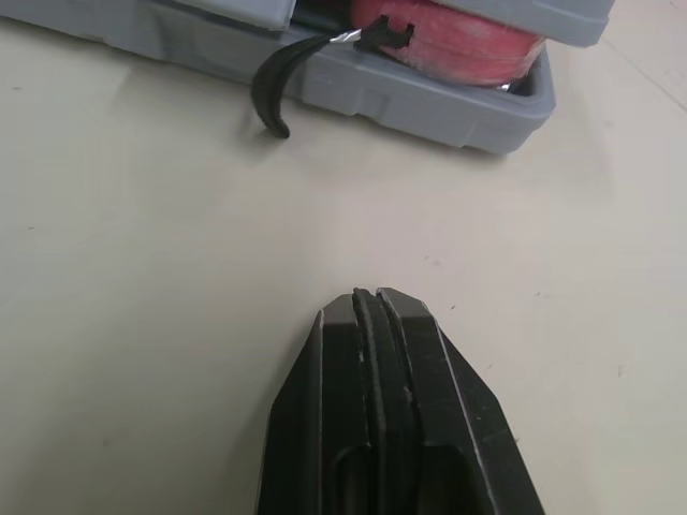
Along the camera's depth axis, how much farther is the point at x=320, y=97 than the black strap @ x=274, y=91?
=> 0.8 inches.
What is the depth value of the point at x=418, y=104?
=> 4.7 inches.
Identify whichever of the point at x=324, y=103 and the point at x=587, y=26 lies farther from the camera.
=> The point at x=324, y=103.
